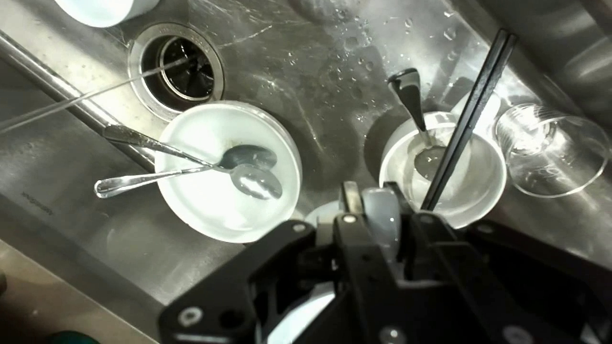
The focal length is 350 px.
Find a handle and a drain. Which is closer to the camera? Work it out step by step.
Handle: at (111, 187), depth ≈ 37.3 cm
Drain: at (185, 86), depth ≈ 43.8 cm
Comparison: 37.3 < 43.8
Closer to the camera: handle
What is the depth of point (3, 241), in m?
0.295
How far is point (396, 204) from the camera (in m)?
0.144
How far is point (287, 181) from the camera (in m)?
0.394
